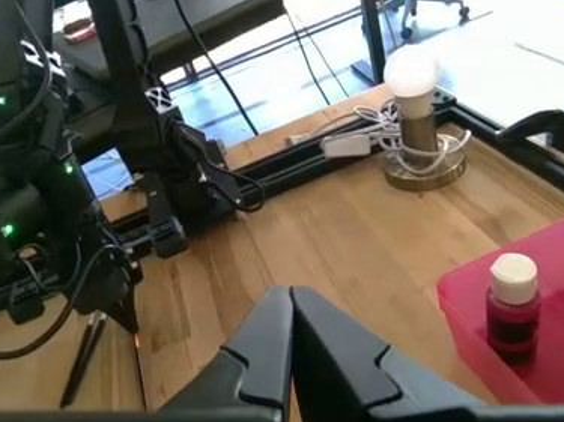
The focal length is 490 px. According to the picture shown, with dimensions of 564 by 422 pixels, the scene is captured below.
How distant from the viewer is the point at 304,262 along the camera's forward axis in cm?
53.0

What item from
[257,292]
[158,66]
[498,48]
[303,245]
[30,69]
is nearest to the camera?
[30,69]

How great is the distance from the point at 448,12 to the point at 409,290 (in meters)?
3.287

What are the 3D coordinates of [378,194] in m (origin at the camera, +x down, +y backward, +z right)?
(-0.019, -0.589, 0.113)

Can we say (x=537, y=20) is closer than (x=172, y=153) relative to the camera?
No

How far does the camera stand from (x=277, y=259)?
54.7 centimetres

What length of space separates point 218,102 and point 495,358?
9.880 ft

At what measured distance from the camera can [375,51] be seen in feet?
8.503

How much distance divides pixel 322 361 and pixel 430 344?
36.5cm

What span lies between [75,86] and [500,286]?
0.940 m

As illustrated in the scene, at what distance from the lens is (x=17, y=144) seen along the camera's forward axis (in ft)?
1.226

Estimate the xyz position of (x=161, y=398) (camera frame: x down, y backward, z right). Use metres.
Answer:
(0.173, -0.436, -0.111)

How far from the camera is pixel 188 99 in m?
3.373

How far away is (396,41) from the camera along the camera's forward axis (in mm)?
3146

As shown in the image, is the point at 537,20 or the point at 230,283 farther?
the point at 537,20

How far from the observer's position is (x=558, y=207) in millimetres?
495

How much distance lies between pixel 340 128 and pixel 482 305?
0.384 m

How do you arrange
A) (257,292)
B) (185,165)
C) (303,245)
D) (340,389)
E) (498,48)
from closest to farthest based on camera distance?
(340,389), (257,292), (303,245), (185,165), (498,48)

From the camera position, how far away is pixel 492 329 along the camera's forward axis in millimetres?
353

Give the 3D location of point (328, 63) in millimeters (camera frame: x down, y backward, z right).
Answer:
(-947, -3167, 293)

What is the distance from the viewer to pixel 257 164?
0.688 metres

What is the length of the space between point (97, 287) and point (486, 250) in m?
0.360

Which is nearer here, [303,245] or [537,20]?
[303,245]
